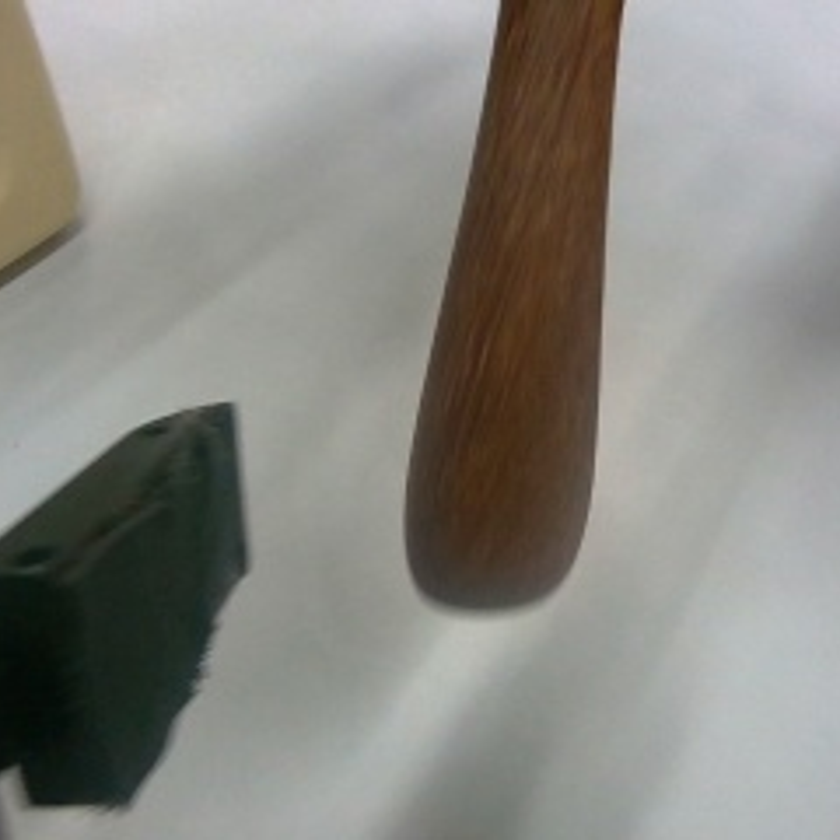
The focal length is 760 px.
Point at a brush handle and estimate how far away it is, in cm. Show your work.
Location: (509, 411)
Edge pixels: (446, 290), (599, 311)
Apparent size = √((599 - 446)² + (311 - 290)²) = 154 px
Physical size ≈ 1.9 cm
Distance from the camera = focal length × physical size / apparent size = 760 × 1.9 / 154 = 9.4 cm
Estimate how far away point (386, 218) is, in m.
0.250
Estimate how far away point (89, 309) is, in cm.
21.0
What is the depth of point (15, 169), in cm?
19.3
